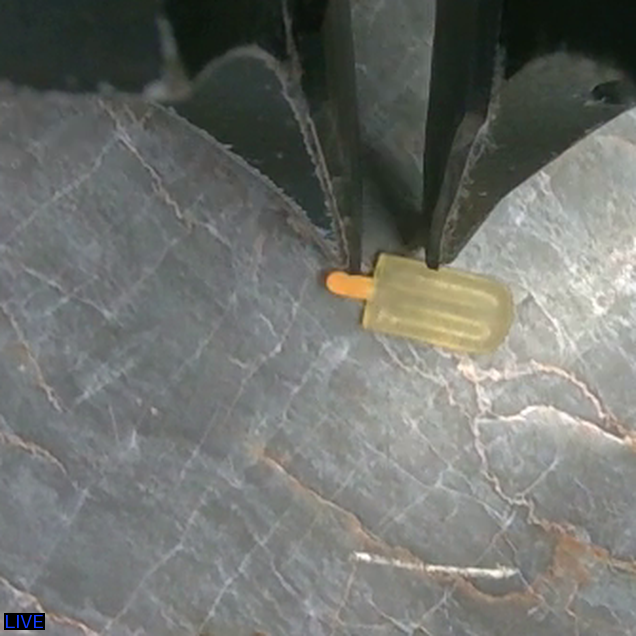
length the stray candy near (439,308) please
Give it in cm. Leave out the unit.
3.7
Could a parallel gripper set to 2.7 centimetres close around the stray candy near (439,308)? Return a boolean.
true
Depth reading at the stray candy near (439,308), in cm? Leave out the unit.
15.6
